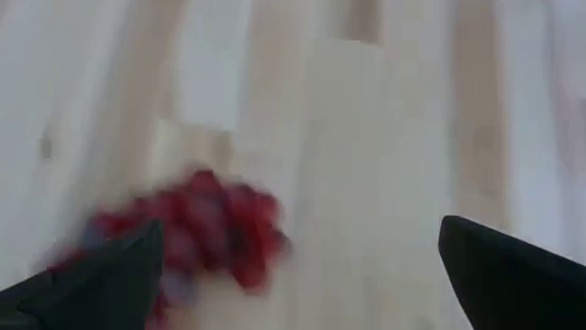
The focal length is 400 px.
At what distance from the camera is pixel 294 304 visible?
0.213 metres

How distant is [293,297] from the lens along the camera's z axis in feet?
0.704

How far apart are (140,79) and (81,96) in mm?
36

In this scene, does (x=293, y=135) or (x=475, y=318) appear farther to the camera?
(x=293, y=135)

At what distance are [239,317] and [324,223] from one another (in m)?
0.069

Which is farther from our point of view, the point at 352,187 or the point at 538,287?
the point at 352,187

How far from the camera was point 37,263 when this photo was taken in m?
0.197

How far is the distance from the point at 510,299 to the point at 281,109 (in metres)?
0.184

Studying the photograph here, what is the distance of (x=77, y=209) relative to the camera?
20.9 centimetres

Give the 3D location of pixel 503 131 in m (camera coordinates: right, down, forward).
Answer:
(0.138, -0.022, 0.269)

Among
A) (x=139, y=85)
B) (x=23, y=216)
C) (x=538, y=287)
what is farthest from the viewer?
(x=139, y=85)

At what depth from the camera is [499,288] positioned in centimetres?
8.6

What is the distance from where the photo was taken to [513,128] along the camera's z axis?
27.2 centimetres

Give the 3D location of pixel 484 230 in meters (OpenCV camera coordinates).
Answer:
(0.046, 0.016, 0.098)

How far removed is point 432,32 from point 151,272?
0.860ft

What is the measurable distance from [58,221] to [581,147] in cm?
32.9

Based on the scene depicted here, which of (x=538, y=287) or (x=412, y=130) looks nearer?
(x=538, y=287)

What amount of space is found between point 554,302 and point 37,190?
0.232m

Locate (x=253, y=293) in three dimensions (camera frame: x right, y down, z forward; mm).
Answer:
(-22, 69, 212)

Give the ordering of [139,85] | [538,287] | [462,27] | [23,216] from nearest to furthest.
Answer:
[538,287] → [23,216] → [139,85] → [462,27]

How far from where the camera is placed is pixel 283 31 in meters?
0.267

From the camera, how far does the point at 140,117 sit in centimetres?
23.2

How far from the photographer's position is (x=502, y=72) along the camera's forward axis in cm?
28.5
